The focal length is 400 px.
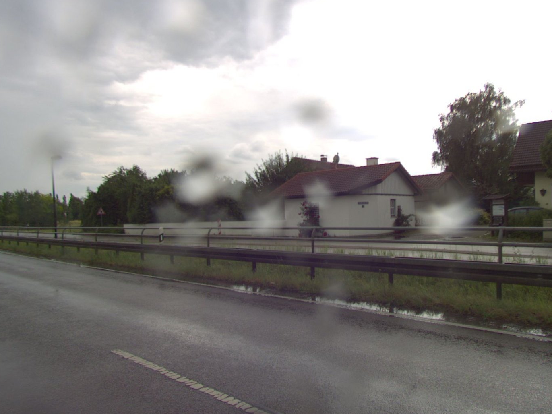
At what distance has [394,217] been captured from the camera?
27160 millimetres

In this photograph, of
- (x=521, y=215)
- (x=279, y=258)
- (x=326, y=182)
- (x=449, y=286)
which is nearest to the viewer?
(x=449, y=286)

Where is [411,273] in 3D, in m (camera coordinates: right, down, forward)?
(2.44, 1.16, 7.07)

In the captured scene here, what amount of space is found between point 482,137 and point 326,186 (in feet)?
112

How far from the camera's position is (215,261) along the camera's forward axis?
41.5 feet

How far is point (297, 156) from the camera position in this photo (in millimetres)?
36101

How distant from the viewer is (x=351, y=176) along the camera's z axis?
27455 millimetres

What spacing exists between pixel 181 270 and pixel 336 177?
18.3 m

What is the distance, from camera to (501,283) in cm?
627

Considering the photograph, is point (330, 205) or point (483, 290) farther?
point (330, 205)

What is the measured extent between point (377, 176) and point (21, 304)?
21.1m

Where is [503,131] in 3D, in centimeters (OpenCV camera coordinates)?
(2805, -905, 4835)

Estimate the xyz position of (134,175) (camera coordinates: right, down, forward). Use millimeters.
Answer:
(-17878, -3819, 52248)

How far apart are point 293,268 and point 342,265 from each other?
261 cm

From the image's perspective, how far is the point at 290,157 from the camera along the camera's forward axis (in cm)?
3568

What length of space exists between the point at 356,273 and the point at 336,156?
3927 centimetres

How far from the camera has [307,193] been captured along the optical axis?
88.5 feet

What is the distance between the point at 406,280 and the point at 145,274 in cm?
816

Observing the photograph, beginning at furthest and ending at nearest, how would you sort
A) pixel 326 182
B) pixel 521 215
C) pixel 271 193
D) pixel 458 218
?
pixel 458 218 → pixel 271 193 → pixel 326 182 → pixel 521 215

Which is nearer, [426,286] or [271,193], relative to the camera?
[426,286]

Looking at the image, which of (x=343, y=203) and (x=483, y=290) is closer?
(x=483, y=290)

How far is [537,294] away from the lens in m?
6.62

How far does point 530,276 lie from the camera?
5.79 m
